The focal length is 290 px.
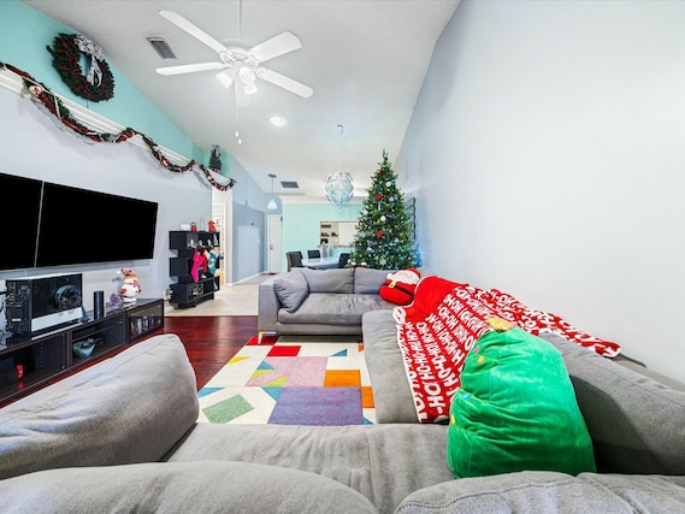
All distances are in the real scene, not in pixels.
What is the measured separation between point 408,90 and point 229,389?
4.28 metres

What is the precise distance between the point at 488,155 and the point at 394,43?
2088 millimetres

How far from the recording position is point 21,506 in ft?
1.20

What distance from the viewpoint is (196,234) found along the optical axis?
5.10 m

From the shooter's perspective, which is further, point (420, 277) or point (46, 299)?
point (420, 277)

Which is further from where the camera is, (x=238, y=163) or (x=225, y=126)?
(x=238, y=163)

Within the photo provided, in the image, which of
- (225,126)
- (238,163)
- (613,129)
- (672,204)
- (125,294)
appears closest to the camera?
(672,204)

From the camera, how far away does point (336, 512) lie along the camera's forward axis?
0.39 m

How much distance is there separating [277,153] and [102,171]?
3.74 metres

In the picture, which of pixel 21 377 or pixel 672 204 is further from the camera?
pixel 21 377

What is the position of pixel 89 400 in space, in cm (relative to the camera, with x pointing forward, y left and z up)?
(70, 58, -33)

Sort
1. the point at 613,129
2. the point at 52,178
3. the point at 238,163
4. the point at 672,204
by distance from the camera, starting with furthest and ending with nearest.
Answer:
the point at 238,163 > the point at 52,178 > the point at 613,129 > the point at 672,204

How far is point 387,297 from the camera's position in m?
3.34

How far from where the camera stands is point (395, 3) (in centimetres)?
259

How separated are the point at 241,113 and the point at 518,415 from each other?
5478 millimetres

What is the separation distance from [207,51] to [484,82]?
3.09m

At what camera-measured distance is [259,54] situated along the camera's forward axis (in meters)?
2.28

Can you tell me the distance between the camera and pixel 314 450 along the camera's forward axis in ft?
2.97

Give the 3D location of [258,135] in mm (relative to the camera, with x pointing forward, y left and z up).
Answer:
(5746, 1622, 2370)

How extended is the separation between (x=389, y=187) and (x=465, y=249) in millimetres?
2184

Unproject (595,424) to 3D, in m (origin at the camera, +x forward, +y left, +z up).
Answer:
(0.72, -0.66, -0.43)

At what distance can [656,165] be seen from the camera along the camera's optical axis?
0.89 metres

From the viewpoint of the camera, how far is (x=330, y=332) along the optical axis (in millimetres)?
3081
